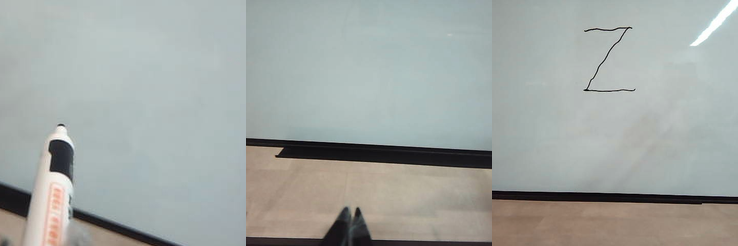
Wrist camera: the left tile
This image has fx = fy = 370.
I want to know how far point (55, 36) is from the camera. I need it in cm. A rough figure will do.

34 centimetres

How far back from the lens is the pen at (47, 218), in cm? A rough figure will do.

11 centimetres

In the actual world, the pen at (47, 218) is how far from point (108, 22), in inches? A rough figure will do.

10 inches

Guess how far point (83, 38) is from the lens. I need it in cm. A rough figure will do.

34 centimetres

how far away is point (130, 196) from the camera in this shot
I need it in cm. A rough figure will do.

43 centimetres

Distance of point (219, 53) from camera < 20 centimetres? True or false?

False

